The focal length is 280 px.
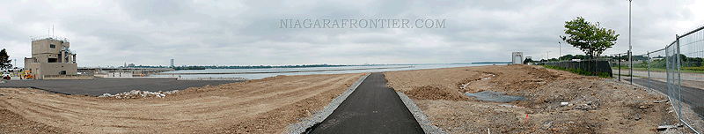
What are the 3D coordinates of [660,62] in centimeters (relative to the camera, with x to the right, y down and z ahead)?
(812, -13, 734)

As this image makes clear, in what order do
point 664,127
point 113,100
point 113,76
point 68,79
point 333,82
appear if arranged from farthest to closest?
point 113,76
point 68,79
point 333,82
point 113,100
point 664,127

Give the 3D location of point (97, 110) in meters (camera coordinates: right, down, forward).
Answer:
(-10.70, 1.83, 11.70)

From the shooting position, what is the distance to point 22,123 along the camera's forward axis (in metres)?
8.61

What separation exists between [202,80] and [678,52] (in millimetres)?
46490

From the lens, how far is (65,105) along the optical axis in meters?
12.2

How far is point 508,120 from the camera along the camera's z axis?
8.50m

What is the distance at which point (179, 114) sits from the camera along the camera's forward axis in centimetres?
1126

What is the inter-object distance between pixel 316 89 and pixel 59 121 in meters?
15.1

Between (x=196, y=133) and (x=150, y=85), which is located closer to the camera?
(x=196, y=133)

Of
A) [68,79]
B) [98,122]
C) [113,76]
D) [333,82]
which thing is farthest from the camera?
[113,76]

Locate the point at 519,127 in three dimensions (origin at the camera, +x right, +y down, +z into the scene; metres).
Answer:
(4.48, 1.61, 7.45)

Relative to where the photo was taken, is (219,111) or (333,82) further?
(333,82)

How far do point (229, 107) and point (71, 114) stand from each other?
17.8ft

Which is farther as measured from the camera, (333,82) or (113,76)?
(113,76)

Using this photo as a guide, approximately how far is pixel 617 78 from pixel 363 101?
48.4 ft

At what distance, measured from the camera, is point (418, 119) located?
9.02m

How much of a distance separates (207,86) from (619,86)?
27.6 m

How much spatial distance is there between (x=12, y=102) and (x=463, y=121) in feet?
57.5

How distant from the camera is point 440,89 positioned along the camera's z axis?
15719 millimetres

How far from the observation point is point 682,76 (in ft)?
16.1

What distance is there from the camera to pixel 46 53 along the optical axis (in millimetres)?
49875

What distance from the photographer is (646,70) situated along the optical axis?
990 cm
